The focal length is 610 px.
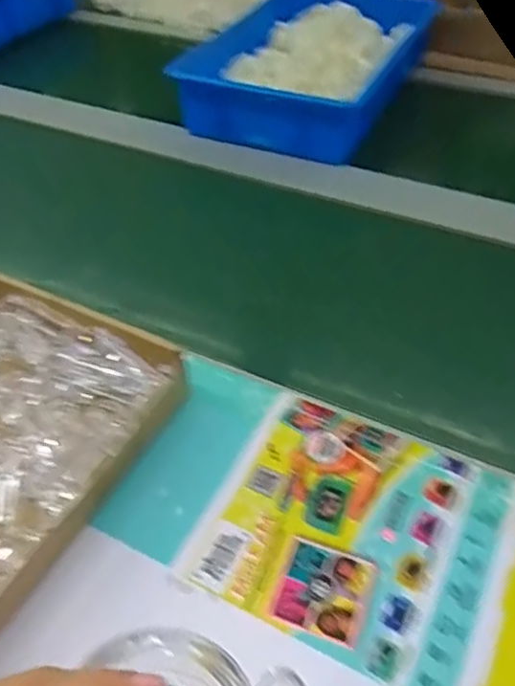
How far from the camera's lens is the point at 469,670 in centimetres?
38.5

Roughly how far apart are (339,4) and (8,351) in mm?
842

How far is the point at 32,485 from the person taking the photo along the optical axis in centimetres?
44.8

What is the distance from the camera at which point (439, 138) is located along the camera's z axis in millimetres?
1158

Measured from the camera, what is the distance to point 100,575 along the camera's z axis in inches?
16.87

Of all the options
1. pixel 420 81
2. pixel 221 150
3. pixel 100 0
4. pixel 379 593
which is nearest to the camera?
pixel 379 593

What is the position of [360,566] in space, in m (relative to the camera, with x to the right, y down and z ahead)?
(0.073, 0.159, 0.433)

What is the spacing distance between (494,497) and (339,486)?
11.7cm

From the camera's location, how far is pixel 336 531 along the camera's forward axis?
450mm

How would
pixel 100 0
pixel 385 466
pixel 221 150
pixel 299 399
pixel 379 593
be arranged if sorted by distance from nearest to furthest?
pixel 379 593 → pixel 385 466 → pixel 299 399 → pixel 221 150 → pixel 100 0

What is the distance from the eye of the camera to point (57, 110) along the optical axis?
3.209ft

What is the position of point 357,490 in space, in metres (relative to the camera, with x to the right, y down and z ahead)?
(0.077, 0.114, 0.470)

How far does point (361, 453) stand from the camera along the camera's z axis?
0.491 metres

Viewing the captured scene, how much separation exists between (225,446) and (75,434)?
4.65 inches

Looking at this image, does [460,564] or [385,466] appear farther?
[385,466]

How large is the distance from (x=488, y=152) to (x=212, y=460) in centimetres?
94.6

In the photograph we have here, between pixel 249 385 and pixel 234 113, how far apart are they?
443 millimetres

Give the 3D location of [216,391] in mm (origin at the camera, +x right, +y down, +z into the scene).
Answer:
(-35, 43, 533)

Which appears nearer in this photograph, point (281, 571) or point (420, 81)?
point (281, 571)

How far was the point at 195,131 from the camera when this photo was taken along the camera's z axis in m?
0.868

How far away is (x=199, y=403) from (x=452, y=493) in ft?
0.709

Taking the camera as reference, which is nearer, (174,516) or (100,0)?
(174,516)

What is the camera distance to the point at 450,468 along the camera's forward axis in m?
0.484
